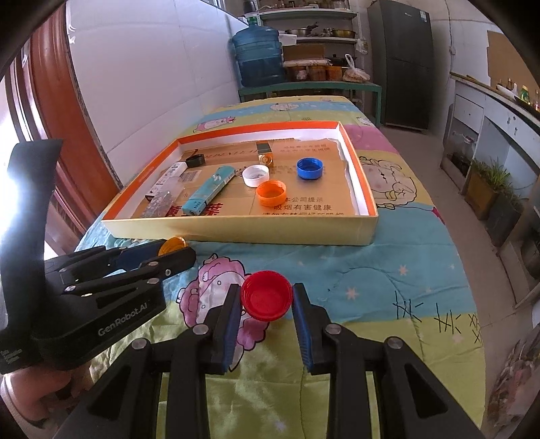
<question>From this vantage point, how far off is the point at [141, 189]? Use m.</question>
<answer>Maybe 0.266 m.</answer>
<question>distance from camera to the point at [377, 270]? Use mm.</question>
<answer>Depth: 143 mm.</answer>
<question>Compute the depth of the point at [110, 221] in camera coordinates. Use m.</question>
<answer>Around 0.191 m.</answer>
